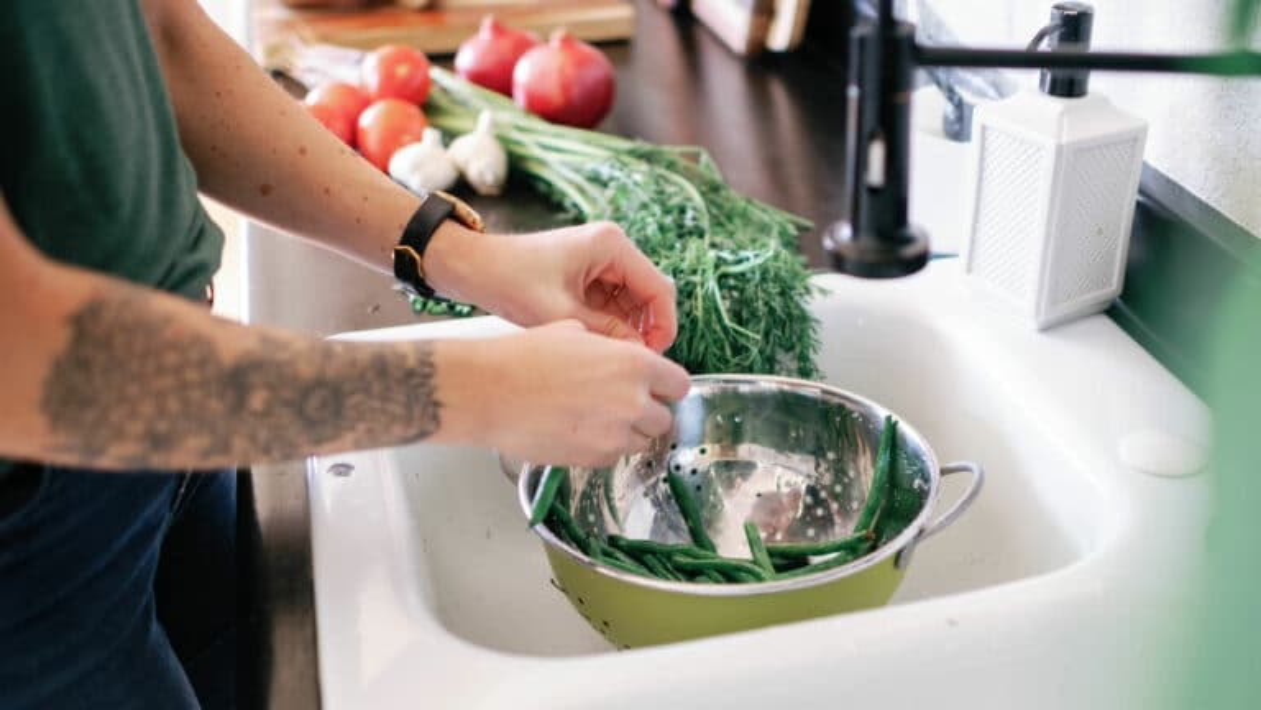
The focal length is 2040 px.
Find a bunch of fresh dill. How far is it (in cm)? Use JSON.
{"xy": [669, 230], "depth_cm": 138.0}
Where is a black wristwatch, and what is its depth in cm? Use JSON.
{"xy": [424, 235], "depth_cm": 119.1}
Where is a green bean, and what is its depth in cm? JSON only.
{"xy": [879, 477], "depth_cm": 116.3}
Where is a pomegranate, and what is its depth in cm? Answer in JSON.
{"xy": [565, 81], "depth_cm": 168.5}
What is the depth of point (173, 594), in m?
1.185
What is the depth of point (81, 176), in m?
1.011
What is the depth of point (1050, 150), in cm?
117.3
